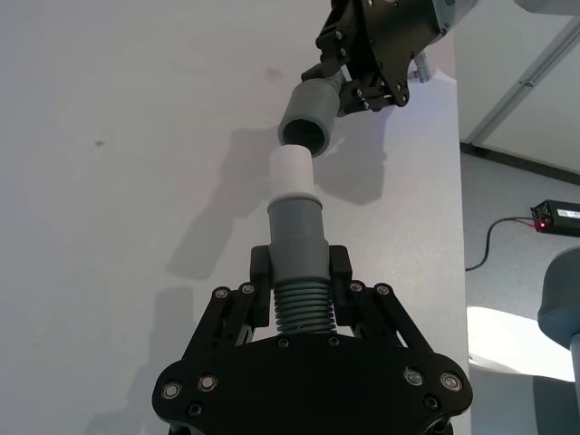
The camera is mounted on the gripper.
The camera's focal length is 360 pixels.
Query: checking depth order, the grey cuff at (x=296, y=231) or point (x=110, y=150) nearer the camera?
Result: The grey cuff at (x=296, y=231)
Query: Measure how far the grey cuff at (x=296, y=231) and point (x=110, y=150) are from each other. I need it in centimeters. No need to be exact. Write numbers in words.
Result: Twenty-three centimetres
Query: Compare the depth of point (x=317, y=381) and the socket at (x=305, y=116). Which is farther?
Result: The socket at (x=305, y=116)
Query: Of point (x=478, y=352) and point (x=474, y=185), which sits deeper in the scene?
Result: Point (x=474, y=185)
Query: Report the point-to-point distance between point (x=317, y=381) and the socket at (x=305, y=116). I need it in centimeters. No need to be exact. Write numbers in words.
Result: Fourteen centimetres
Query: Range to point (x=29, y=301)? I need it in centimeters. No need to be exact. Write numbers in words.
Result: Twenty-three centimetres
Query: Say which is nearer to the lens: point (x=291, y=112) or point (x=385, y=162).
Result: Point (x=291, y=112)
